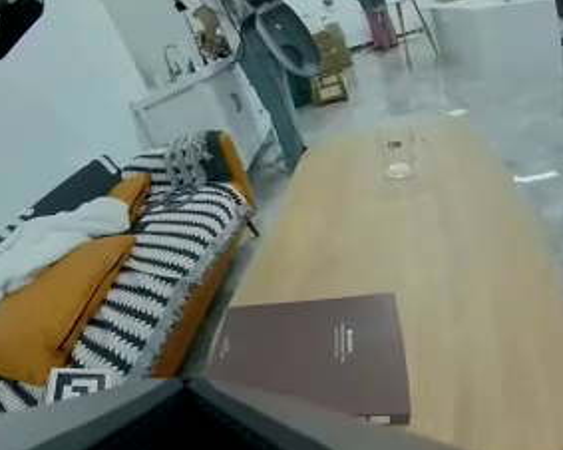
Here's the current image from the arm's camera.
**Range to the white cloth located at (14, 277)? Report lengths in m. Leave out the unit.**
0.60

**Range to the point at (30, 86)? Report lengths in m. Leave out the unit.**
0.92

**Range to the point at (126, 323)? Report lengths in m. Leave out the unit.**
0.62

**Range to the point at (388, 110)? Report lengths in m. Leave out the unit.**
2.28

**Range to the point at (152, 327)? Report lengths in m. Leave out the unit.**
0.62

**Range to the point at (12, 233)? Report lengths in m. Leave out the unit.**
0.73

